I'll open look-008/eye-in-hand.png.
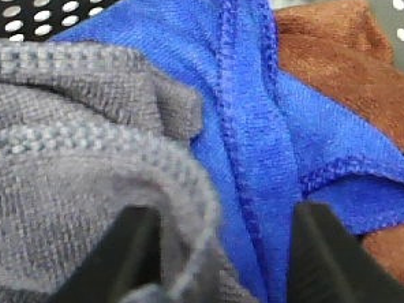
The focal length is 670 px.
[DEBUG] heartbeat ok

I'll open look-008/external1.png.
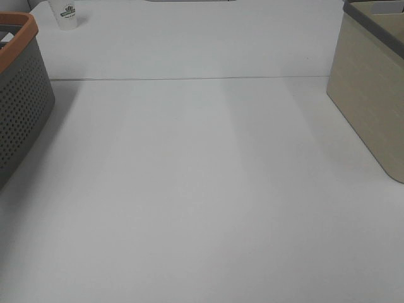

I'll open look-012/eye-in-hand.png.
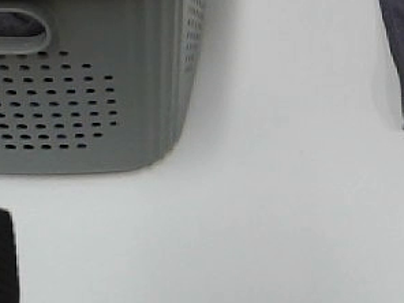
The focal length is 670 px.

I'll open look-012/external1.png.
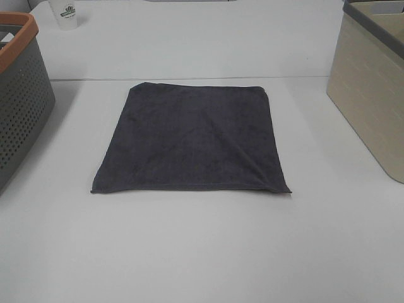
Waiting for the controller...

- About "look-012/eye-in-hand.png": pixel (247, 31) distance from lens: 517 millimetres
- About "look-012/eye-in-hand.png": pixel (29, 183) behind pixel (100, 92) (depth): 70 millimetres
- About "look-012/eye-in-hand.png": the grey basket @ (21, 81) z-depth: 352 millimetres
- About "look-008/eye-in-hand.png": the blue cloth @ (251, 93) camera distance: 198 millimetres
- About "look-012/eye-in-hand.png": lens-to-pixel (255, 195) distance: 430 millimetres
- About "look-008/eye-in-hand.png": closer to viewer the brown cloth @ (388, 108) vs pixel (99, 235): Pixel (99, 235)
